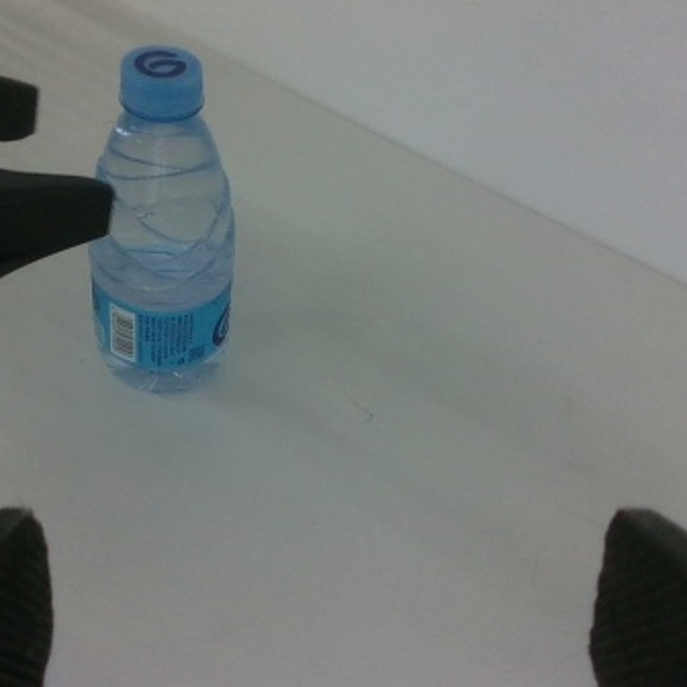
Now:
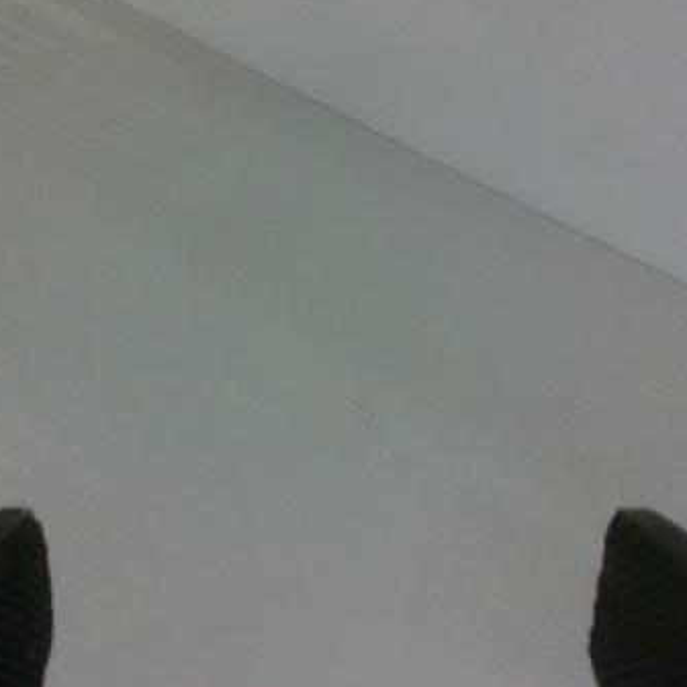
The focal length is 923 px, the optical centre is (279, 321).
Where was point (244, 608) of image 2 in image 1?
[244, 607]
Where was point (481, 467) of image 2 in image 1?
[481, 466]
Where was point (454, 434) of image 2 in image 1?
[454, 434]
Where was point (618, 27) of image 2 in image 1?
[616, 28]
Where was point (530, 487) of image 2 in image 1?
[530, 487]
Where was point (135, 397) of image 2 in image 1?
[134, 396]
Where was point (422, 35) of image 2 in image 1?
[419, 36]
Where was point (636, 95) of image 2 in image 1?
[634, 95]
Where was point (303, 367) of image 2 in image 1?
[302, 366]
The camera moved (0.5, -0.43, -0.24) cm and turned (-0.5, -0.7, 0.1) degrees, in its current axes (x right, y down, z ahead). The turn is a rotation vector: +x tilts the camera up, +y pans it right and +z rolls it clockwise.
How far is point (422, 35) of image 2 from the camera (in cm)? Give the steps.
In image 1: (419, 36)
Lens distortion: small
With the camera's turn undone = (419, 36) rotated by (0.5, 0.7, -0.1) degrees = (430, 26)
Parallax in y = 26 - 35 = -9 px, too small to triangulate
Estimated depth ≈ 58.9 cm
